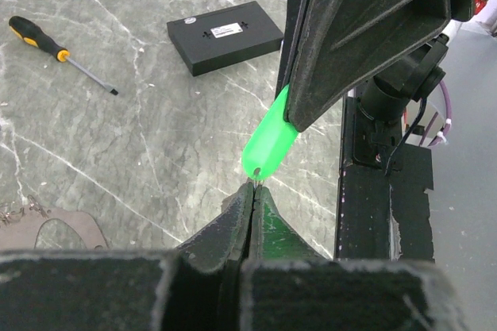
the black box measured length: 161 millimetres
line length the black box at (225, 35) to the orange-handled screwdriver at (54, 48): 245 millimetres
